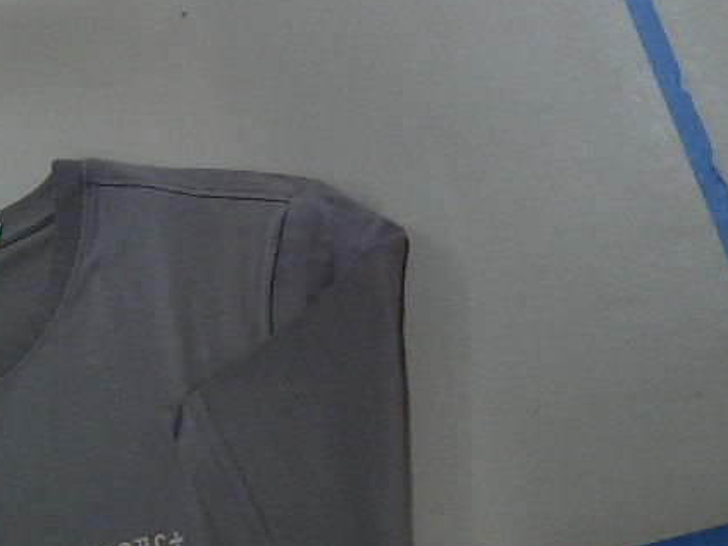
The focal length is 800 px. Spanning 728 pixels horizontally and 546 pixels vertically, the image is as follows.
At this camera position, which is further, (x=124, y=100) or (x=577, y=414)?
(x=124, y=100)

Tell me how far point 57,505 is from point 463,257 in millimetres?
233

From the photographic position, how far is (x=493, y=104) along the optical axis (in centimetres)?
36.1

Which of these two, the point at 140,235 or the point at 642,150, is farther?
the point at 140,235

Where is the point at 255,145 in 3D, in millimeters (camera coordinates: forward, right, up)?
(405, -54, 64)

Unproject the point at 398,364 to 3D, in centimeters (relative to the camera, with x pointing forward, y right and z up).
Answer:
(34.3, 1.5, -3.9)

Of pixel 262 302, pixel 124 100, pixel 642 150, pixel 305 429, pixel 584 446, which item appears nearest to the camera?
pixel 584 446

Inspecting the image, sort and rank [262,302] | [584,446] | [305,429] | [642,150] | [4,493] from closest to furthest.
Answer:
[584,446]
[642,150]
[305,429]
[262,302]
[4,493]

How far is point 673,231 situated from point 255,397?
196mm

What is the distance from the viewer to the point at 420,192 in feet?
1.196

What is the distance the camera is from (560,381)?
1.049ft

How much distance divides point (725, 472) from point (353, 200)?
196mm

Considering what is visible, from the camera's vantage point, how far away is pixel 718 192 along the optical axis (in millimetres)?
314

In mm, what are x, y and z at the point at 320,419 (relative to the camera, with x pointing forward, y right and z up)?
(351, -19, -65)

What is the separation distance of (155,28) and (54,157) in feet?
0.300

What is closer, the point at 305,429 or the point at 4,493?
the point at 305,429

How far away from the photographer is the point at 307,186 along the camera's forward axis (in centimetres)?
38.3

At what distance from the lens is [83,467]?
39.3cm

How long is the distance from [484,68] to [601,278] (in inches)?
4.48

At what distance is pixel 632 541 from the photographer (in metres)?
0.295

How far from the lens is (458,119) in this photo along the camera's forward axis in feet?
1.199

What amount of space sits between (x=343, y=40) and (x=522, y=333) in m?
0.175

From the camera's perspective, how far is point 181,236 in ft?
1.330
